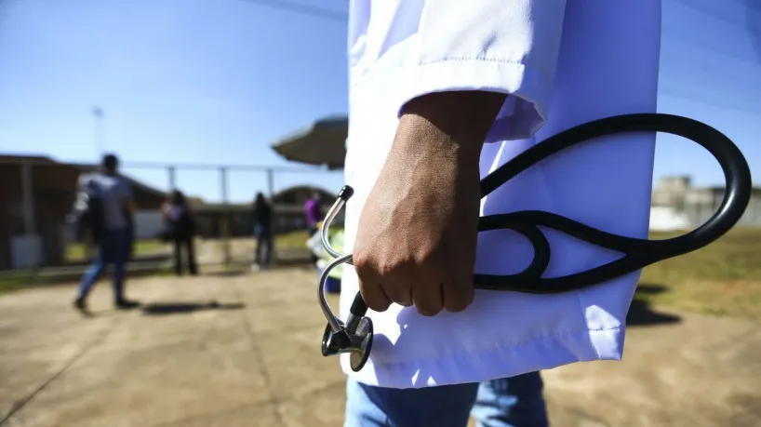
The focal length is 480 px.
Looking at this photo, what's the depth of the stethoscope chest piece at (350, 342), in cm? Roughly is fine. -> 42
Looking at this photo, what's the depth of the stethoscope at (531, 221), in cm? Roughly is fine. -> 40
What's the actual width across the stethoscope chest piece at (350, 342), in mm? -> 45
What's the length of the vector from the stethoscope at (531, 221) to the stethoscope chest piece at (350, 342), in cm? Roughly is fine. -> 19
